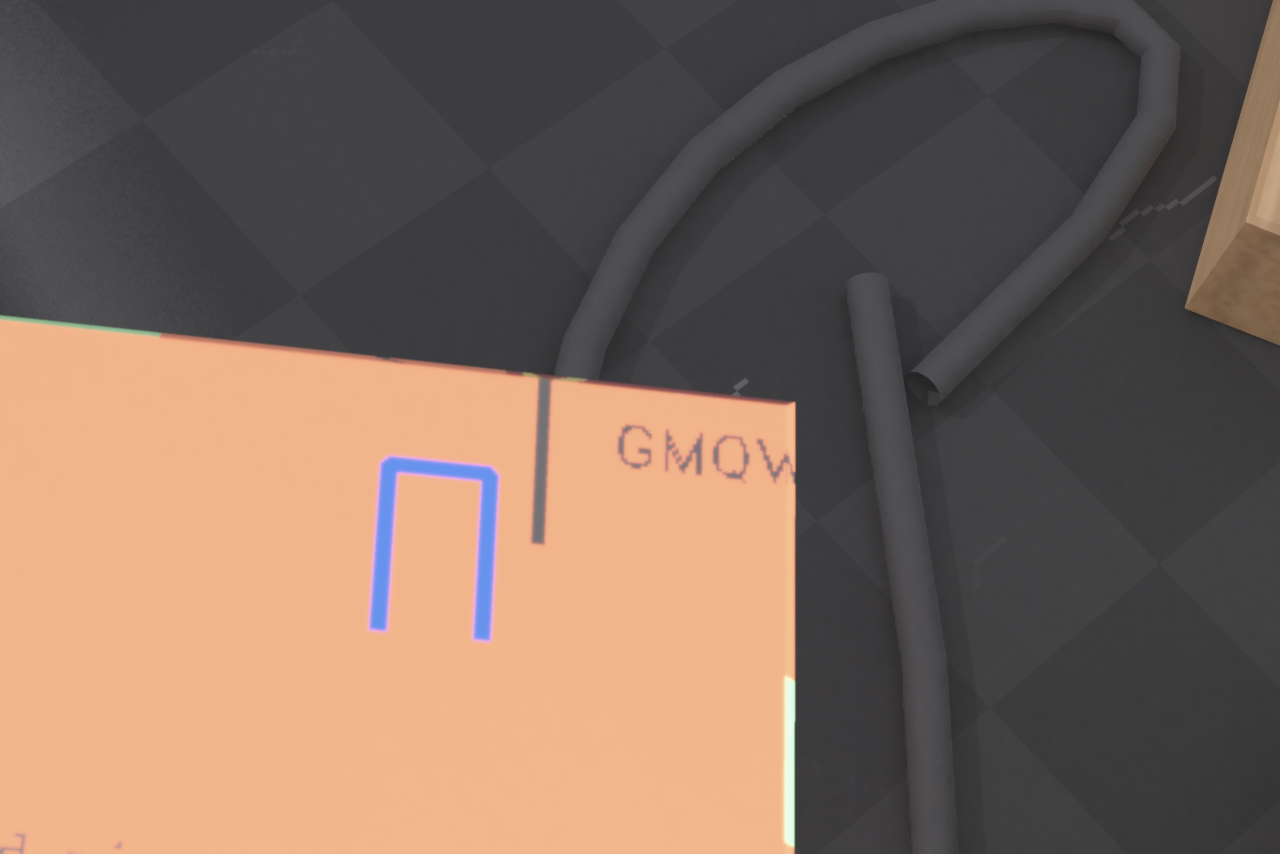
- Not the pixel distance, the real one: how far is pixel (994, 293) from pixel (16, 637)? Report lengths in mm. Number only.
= 257
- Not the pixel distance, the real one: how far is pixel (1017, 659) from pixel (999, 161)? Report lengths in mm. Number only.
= 79
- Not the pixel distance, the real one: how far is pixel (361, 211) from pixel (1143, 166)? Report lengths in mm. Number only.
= 114
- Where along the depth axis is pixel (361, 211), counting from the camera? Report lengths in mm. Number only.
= 436
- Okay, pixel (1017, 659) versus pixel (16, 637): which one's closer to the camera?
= pixel (16, 637)
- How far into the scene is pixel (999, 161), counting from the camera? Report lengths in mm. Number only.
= 459
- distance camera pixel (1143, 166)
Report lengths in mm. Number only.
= 457
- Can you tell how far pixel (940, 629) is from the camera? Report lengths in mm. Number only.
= 418
